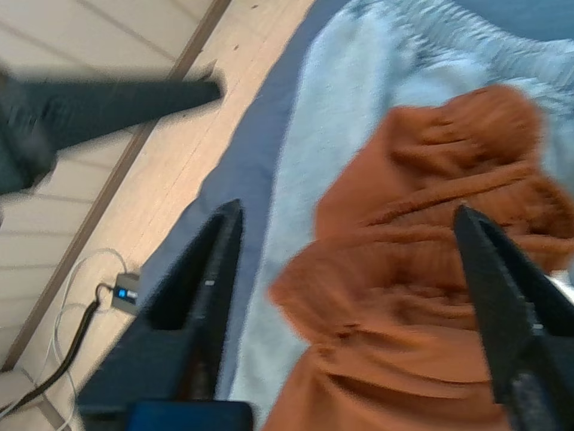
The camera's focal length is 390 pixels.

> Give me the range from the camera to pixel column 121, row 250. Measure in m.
1.33 meters.
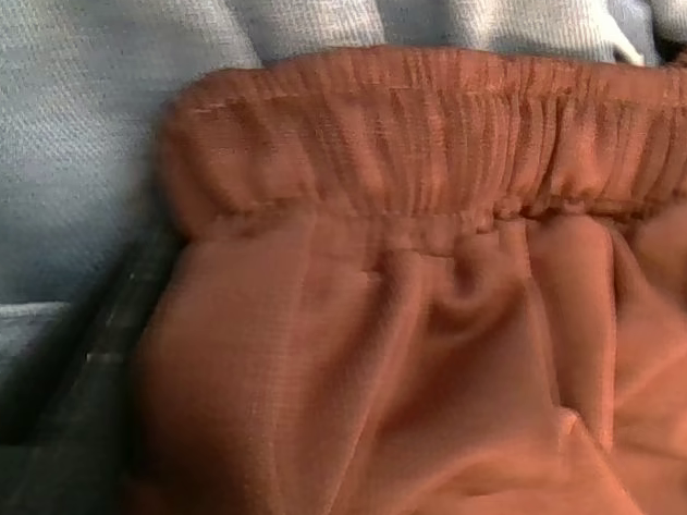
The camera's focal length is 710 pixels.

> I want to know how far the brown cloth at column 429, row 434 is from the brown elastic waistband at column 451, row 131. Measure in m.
0.05 meters.
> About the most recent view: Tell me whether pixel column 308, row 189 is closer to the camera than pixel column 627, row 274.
Yes.
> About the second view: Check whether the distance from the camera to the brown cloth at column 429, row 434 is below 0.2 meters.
Yes.
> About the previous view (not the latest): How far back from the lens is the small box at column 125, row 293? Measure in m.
1.29 meters.
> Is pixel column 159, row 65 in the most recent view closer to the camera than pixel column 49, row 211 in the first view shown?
Yes.
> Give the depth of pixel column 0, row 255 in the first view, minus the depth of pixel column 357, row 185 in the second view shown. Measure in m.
1.08 meters.
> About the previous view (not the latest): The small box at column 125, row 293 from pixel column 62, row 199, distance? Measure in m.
0.35 meters.
